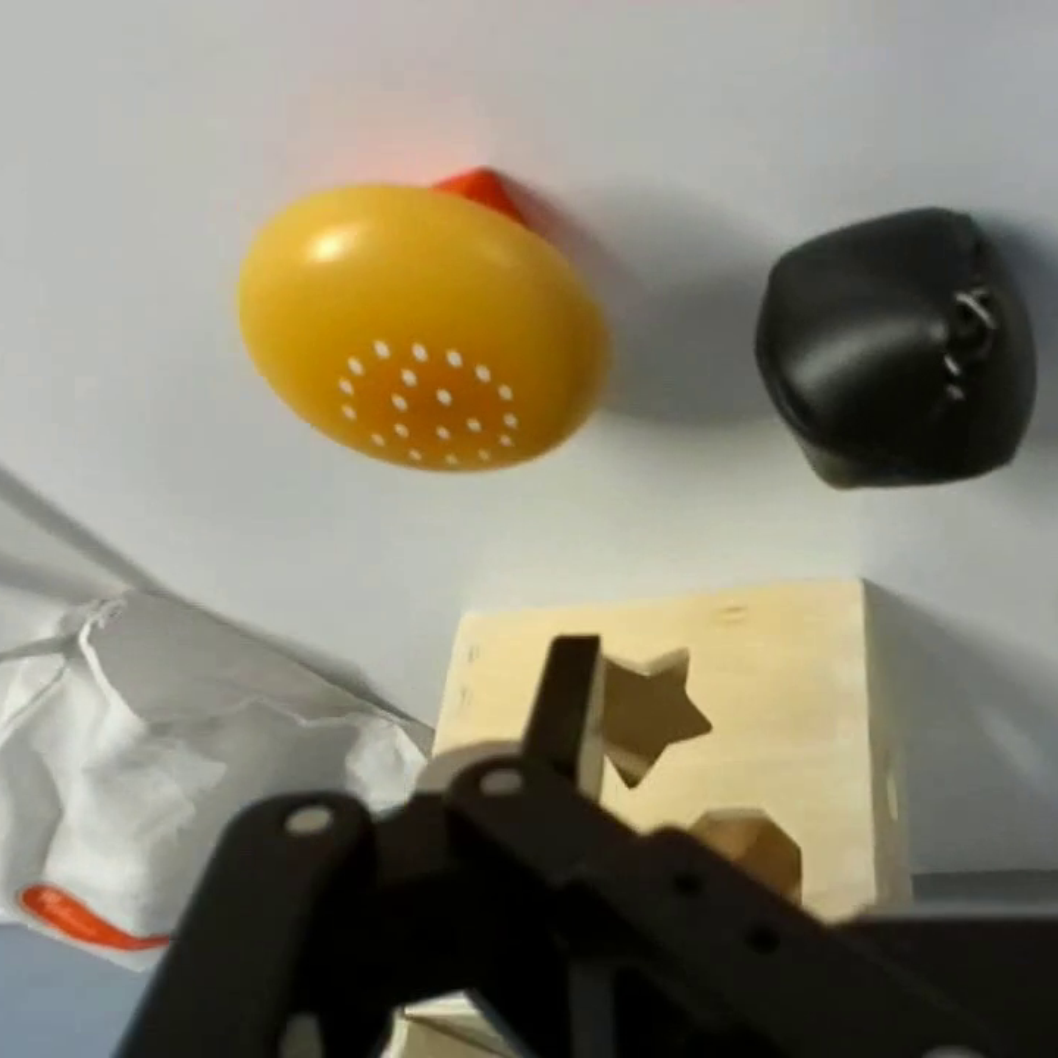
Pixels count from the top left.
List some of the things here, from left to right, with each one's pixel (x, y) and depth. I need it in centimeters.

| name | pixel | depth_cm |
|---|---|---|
| yellow salt shaker toy | [419, 328] | 19.4 |
| red block | [484, 187] | 22.4 |
| wooden shape sorter box | [748, 722] | 32.7 |

